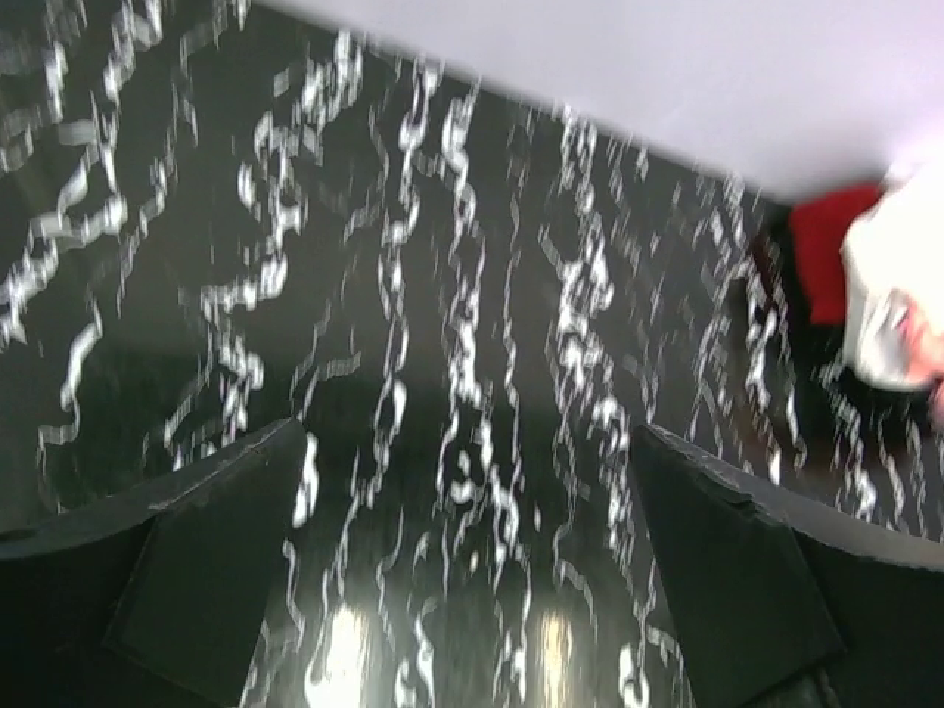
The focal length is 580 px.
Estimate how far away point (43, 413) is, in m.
0.322
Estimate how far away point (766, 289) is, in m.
0.627
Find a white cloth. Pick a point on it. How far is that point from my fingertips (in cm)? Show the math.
Where the fingertips would meet: at (466, 434), depth ≈ 14.9 cm
White cloth: at (893, 247), depth ≈ 56.1 cm
Forward = object depth − fingertip depth = 56.1 − 14.9 = 41.2 cm
Right of the fingertips ≈ 41.5 cm
Down from the fingertips ≈ -13.0 cm
Total distance = √(forward² + right² + down²) = √(41.2² + 41.5² + (-13.0)²) = 59.9 cm
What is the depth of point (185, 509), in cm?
8.5
